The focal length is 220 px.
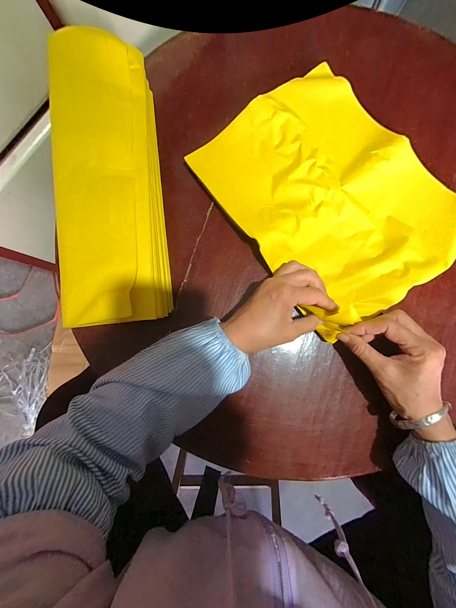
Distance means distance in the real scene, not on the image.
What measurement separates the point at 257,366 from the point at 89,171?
32.1 cm

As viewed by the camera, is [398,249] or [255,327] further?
[398,249]

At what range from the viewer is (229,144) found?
0.332 meters

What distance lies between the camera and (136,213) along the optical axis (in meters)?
0.265

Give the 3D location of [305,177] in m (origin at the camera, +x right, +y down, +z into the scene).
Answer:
(0.111, -0.181, 0.319)

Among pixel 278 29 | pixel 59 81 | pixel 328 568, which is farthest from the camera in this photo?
pixel 278 29

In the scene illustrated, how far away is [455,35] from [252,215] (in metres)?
1.632

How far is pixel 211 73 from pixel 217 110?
0.063 m

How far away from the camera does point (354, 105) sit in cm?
32.9

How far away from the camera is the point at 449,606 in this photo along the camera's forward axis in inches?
8.88

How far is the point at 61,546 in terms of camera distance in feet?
0.499

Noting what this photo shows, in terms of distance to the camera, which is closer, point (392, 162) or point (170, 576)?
point (170, 576)

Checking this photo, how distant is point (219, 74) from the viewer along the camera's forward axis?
1.192 feet

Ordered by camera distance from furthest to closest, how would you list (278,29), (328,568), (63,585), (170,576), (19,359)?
(19,359), (278,29), (328,568), (170,576), (63,585)

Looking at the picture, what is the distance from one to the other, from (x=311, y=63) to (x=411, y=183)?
260 millimetres

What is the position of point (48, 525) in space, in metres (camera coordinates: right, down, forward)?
(-0.126, 0.156, 0.157)

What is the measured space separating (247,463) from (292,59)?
630mm

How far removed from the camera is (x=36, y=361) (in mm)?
811

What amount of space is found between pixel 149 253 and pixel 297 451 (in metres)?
0.330

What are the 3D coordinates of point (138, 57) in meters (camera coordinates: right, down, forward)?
(-0.117, -0.323, 0.291)

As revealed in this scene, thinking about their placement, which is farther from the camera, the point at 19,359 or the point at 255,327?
the point at 19,359

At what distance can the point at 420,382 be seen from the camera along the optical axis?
244mm

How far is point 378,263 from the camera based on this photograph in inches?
12.14
